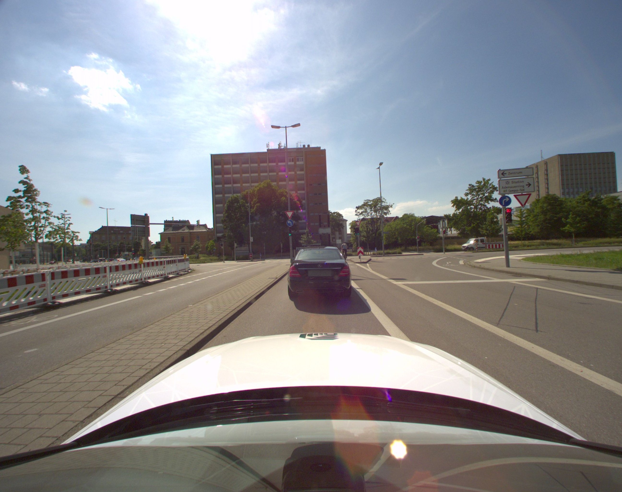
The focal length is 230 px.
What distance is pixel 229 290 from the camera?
25.2ft

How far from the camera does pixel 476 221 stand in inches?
1989

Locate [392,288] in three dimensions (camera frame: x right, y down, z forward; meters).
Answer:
(2.68, 1.51, 8.11)

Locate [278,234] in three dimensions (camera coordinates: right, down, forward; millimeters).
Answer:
(-9246, -2575, 58449)

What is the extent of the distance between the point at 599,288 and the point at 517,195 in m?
6.63

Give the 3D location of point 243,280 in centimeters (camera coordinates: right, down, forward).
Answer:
(-305, 152, 995)

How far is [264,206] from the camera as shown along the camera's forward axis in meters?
57.6

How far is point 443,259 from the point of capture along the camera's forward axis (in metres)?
19.7

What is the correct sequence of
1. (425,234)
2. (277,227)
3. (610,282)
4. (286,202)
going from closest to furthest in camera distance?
(610,282) < (425,234) < (286,202) < (277,227)

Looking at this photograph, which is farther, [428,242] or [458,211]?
[428,242]

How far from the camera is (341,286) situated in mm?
5933

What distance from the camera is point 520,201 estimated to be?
1225 cm

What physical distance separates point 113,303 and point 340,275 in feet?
24.4

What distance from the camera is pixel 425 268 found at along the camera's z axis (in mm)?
14356

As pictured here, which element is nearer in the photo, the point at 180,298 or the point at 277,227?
the point at 180,298

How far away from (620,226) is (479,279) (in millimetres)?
72071

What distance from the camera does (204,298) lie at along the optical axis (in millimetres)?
6566

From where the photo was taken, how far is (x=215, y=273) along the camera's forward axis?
15484 millimetres

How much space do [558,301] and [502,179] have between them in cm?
895

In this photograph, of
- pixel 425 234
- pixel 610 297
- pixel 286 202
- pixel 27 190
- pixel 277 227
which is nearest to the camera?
pixel 610 297

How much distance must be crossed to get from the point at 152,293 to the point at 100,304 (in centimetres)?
168

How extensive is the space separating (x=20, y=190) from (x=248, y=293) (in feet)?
41.8

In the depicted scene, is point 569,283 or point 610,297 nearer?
point 610,297
